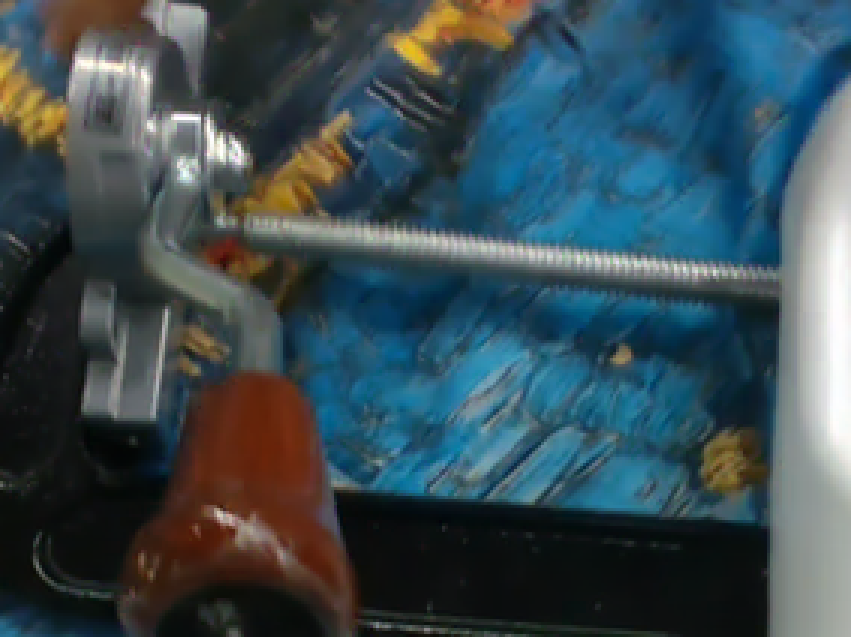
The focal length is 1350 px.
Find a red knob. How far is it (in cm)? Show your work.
Position in the image: (236, 587)
Edges: (139, 537), (338, 537)
Span in pixels = 338 - 139 = 199 px
Actual span ~ 3.4 cm
Distance from the camera = focal length * actual span / span in pixels = 1350 * 3.4 / 199 = 23.1 cm
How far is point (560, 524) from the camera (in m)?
0.399
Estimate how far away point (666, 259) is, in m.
0.422
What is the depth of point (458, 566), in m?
0.397
